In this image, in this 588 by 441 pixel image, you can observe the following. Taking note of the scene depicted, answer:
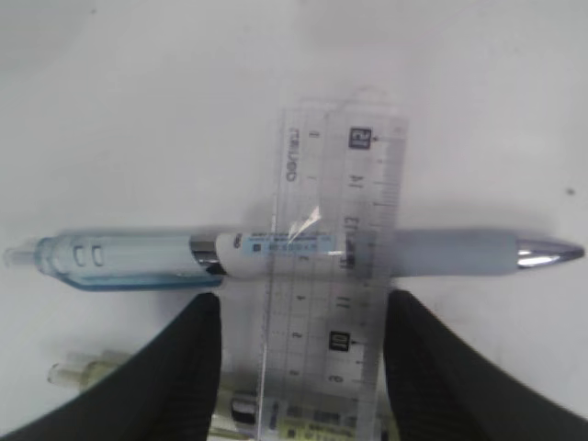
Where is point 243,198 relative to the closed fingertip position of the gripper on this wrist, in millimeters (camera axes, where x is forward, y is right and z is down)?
(1, -16, -34)

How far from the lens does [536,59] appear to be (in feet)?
0.353

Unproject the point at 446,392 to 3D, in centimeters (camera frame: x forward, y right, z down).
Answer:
(7.6, 2.5, 3.1)

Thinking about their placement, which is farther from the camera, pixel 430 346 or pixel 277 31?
pixel 277 31

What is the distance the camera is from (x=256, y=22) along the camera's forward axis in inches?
4.49

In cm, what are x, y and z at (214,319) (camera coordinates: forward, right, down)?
(10.9, -1.9, 2.7)

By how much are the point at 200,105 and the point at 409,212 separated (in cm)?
6.1

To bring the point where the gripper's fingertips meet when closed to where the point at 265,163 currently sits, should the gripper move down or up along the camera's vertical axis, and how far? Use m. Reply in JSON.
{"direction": "up", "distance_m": 0.043}

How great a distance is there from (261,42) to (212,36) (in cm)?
1.3

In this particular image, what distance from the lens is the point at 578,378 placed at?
0.388ft

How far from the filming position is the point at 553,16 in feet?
0.347

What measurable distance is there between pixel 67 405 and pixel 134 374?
12mm

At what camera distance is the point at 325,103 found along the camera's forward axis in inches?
4.53

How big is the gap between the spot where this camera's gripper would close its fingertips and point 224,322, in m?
0.024

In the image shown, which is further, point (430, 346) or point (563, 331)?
point (563, 331)

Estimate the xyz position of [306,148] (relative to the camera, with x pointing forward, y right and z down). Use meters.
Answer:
(0.117, 0.003, -0.015)

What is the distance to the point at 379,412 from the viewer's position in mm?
125

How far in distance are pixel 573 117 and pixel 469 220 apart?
0.111 ft

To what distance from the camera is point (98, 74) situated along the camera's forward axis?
4.78 inches

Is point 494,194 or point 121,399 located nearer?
point 121,399

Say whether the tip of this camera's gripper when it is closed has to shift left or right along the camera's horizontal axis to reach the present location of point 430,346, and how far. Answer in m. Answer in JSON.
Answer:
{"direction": "right", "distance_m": 0.024}

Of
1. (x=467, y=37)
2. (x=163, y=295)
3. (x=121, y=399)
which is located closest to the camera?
(x=121, y=399)

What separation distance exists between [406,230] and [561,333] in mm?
48

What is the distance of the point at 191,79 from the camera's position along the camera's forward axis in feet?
0.389

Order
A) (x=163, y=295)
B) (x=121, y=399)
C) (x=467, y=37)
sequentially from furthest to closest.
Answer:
(x=163, y=295), (x=467, y=37), (x=121, y=399)

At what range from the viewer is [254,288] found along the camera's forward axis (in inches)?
4.94
